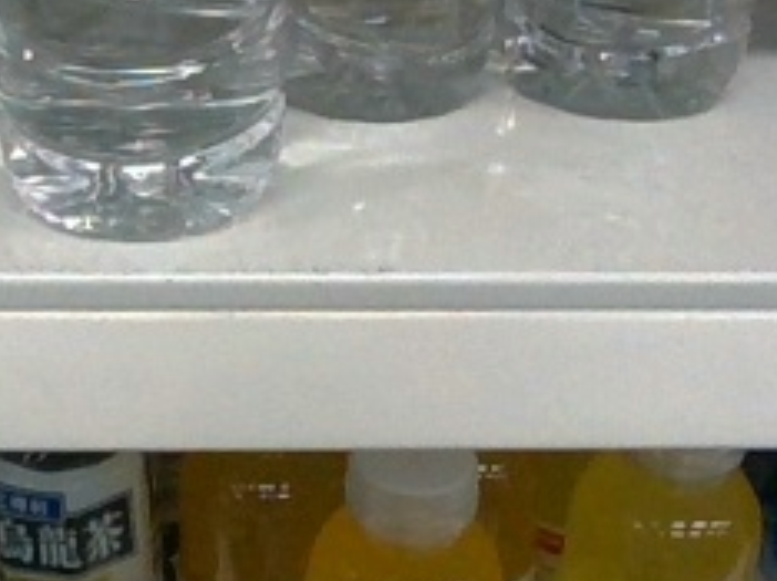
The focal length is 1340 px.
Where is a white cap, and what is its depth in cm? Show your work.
Pixel: (416, 496)
Edge pixels: (350, 499), (476, 499)
Apparent size = 476 - 350 = 126 px
Physical size: about 3.7 cm
Distance = focal length * physical size / apparent size = 1340 * 3.7 / 126 = 39.3 cm
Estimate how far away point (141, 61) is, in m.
0.268
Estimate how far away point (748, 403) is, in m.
0.271
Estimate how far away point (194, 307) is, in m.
0.271
